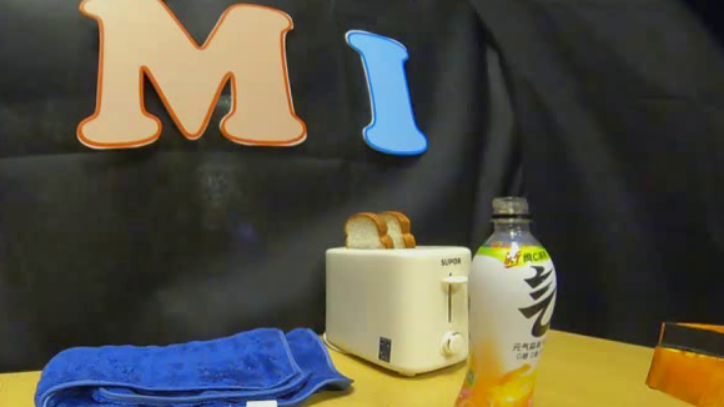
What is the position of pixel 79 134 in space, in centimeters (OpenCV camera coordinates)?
(-39.3, -13.9, 47.2)

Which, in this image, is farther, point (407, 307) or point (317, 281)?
point (317, 281)

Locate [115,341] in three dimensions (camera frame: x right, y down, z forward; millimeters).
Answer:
(-363, 231, 477)

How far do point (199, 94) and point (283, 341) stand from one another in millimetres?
441

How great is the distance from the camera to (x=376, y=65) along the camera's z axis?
816 mm

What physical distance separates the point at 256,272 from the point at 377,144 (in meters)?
0.36

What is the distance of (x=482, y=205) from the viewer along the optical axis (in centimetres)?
89.0

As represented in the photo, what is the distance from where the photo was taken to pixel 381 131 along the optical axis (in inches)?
30.91

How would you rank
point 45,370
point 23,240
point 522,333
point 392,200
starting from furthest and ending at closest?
point 392,200, point 23,240, point 45,370, point 522,333

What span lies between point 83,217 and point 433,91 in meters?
0.77

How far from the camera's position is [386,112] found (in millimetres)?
801

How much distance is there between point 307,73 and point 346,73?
0.291 ft

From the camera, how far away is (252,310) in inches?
23.84

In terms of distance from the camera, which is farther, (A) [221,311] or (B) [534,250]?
(A) [221,311]

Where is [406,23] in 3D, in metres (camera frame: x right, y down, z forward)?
(0.152, -0.507, 0.911)

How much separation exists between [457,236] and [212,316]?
0.54 metres

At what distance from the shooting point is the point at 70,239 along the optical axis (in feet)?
1.51

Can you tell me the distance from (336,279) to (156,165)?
1.094 ft

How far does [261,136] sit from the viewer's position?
639mm

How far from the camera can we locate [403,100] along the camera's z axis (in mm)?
834

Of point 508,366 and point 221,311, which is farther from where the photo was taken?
point 221,311

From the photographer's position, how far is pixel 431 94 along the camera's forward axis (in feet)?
2.90

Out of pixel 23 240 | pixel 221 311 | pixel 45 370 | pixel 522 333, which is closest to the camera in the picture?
pixel 522 333
